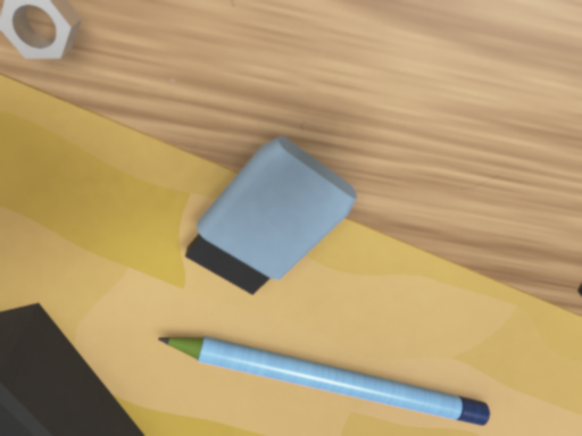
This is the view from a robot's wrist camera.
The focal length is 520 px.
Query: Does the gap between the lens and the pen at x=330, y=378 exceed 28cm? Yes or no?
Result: No.
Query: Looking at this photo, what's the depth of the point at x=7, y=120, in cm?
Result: About 15.4cm.
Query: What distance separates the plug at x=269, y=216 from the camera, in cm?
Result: About 16.2cm.
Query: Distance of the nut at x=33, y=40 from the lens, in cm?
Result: About 13.7cm.
